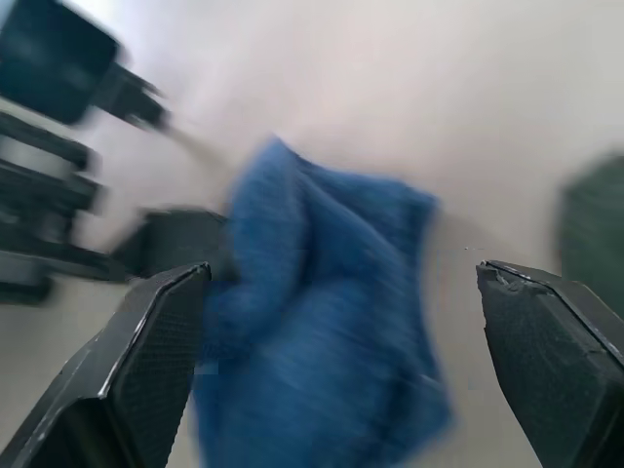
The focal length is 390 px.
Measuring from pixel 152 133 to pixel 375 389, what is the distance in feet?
0.589

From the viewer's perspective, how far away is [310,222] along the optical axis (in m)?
0.132

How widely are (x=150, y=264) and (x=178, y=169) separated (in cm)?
6.4

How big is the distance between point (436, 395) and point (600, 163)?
9.6 cm

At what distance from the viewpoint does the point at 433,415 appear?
11.1cm

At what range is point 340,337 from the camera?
11.1 cm

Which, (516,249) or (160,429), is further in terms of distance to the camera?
(516,249)

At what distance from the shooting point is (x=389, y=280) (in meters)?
0.118

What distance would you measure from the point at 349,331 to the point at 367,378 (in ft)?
0.045

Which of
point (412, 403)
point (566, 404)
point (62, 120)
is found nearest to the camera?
point (566, 404)

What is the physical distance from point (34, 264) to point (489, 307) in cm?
14.7

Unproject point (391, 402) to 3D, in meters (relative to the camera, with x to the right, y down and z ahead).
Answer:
(0.024, 0.048, 0.108)

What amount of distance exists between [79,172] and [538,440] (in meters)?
0.168

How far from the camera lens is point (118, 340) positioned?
0.063 metres

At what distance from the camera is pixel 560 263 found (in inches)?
4.87

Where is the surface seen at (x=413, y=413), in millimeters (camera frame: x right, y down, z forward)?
(30, 51, 108)

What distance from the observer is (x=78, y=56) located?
14.5cm

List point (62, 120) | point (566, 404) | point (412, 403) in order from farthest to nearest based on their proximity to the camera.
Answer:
point (62, 120) → point (412, 403) → point (566, 404)

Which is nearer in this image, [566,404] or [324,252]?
[566,404]

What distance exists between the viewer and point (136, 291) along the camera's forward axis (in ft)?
0.253

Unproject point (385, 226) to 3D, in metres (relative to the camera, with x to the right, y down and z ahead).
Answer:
(0.026, -0.002, 0.127)

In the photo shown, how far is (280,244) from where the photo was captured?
4.94 inches

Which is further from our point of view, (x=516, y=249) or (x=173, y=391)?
(x=516, y=249)
